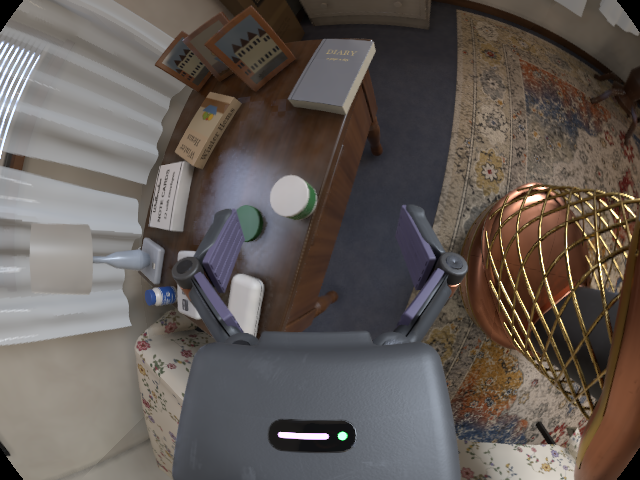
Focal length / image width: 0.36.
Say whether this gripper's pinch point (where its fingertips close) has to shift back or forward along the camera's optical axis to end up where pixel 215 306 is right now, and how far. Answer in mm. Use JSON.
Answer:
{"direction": "back", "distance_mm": 58}

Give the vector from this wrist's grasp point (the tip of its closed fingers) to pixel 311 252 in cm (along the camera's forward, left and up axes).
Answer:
(33.4, 1.7, -3.7)

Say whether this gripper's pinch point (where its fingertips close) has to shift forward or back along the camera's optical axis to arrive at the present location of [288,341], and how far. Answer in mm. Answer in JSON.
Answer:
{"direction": "back", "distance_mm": 76}

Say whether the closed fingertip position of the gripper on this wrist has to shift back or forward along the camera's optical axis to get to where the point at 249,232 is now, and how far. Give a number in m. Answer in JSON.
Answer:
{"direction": "forward", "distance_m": 0.249}

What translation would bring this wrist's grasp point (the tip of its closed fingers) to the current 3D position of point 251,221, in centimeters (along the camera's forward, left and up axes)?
(24.8, 11.8, 2.1)

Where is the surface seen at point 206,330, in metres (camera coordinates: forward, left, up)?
(0.431, 0.246, -0.196)

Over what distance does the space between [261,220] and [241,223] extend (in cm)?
3.9

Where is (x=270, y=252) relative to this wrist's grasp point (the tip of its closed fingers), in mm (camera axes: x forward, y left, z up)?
(248, 83, -32)

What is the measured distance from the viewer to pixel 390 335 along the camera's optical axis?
0.222ft

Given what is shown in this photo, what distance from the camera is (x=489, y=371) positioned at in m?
0.663

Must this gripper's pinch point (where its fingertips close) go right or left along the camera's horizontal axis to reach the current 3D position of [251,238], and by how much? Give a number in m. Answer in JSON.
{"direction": "left", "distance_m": 0.117}

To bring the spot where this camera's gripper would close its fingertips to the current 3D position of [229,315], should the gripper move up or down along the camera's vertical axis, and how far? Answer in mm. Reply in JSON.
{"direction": "down", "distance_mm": 38}

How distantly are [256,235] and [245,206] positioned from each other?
5.7cm

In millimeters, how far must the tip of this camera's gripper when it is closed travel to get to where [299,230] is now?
235

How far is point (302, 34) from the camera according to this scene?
104.6cm

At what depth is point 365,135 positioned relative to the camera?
577 millimetres

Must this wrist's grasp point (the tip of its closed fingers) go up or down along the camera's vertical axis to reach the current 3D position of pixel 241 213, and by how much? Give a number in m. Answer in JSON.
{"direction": "up", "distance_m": 0.036}

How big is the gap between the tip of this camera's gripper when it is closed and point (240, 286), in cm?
27.3

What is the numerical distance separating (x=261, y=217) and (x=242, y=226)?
0.039 m

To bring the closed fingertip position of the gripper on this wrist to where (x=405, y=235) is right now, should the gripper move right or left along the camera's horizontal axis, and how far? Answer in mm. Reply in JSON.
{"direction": "right", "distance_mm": 48}
